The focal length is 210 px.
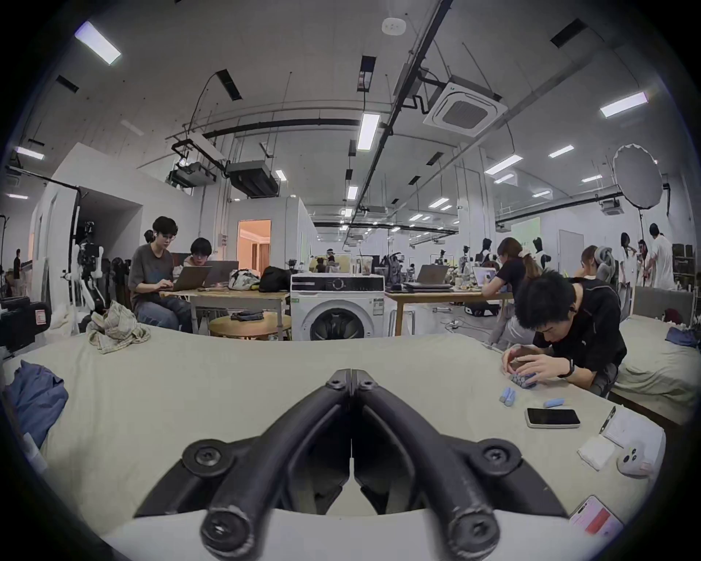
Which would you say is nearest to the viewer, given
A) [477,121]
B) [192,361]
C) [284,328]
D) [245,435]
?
[245,435]

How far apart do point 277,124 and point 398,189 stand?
6173 mm

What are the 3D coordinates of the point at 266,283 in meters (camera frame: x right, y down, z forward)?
(-0.540, 0.020, 1.272)

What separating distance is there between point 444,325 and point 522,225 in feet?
10.889

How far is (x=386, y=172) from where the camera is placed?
7.548 meters

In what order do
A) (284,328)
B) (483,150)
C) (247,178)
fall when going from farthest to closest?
(483,150) > (247,178) > (284,328)

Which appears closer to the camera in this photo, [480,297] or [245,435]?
[245,435]

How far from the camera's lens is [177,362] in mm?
513

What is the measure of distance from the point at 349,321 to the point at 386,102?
179.23 inches

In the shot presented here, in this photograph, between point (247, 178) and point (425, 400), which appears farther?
point (247, 178)

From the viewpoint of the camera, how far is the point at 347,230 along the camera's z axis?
7847 mm

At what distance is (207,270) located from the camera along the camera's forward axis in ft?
4.350

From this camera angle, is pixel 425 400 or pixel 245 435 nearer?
pixel 245 435

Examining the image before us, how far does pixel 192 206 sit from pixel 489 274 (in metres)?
6.848

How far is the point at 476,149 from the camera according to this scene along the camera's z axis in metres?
5.130

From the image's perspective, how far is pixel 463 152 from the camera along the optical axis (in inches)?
176.31

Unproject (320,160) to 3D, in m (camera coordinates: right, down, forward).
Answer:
(-1.085, -4.284, 6.586)

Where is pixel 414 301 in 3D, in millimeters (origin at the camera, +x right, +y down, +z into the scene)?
(406, 134, 1277)

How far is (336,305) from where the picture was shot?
1.253 m

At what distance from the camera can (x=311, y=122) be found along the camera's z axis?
3.072m

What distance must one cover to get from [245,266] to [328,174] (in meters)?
4.645

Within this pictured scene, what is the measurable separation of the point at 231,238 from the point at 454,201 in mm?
7684

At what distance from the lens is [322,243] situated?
7.831 m
